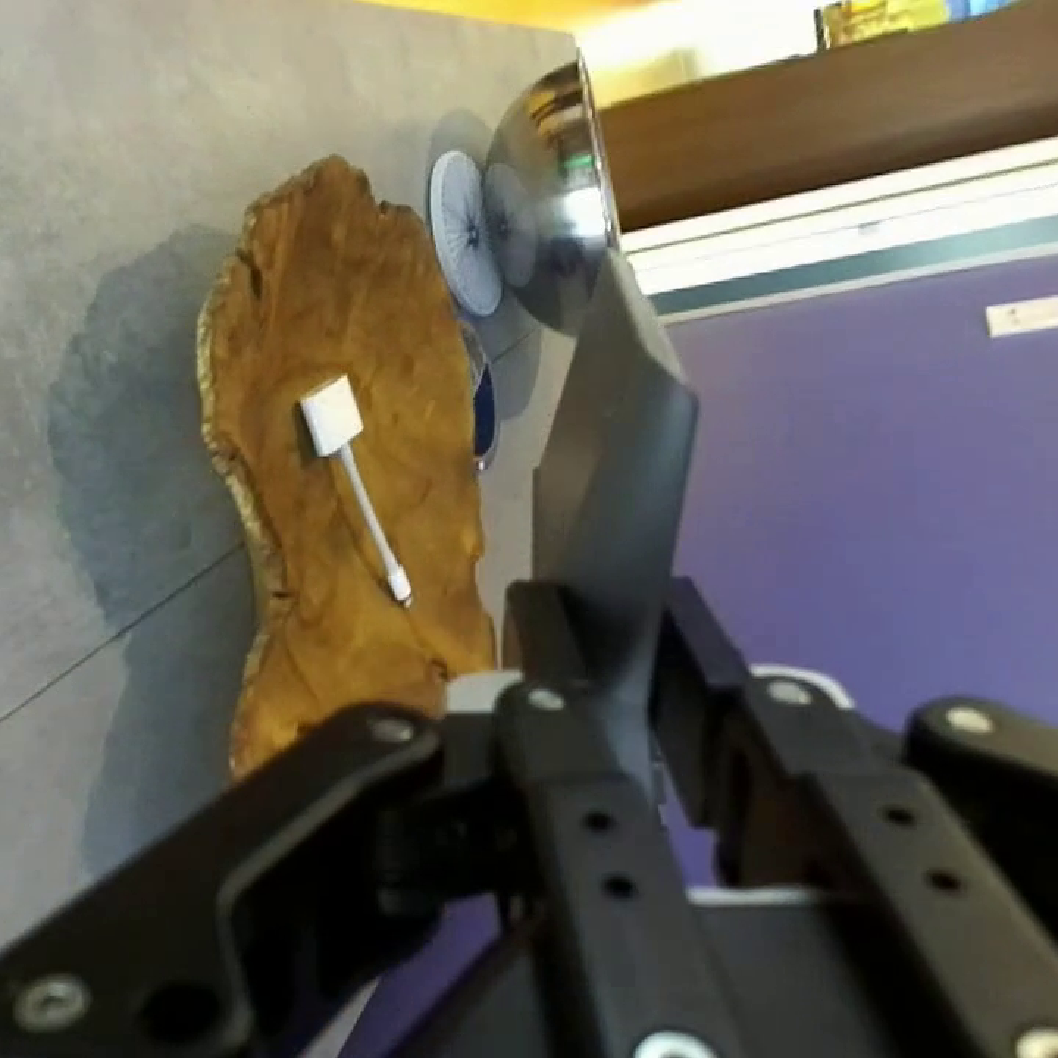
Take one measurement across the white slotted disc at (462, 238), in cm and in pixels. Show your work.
True span ≈ 9.9 cm
Opposite edges: (446, 153), (478, 316)
Apparent span = √((478 - 446)² + (316 - 153)²) = 166 px
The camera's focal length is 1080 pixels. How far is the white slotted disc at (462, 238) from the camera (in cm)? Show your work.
Distance from the camera = focal length × true span / apparent span = 1080 × 9.9 / 166 = 64.4 cm
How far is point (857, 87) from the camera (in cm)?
315.0
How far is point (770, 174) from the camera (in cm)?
332.0
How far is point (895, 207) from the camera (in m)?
3.093
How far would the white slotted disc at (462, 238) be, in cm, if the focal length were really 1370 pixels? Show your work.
Distance from the camera = focal length × true span / apparent span = 1370 × 9.9 / 166 = 81.7 cm
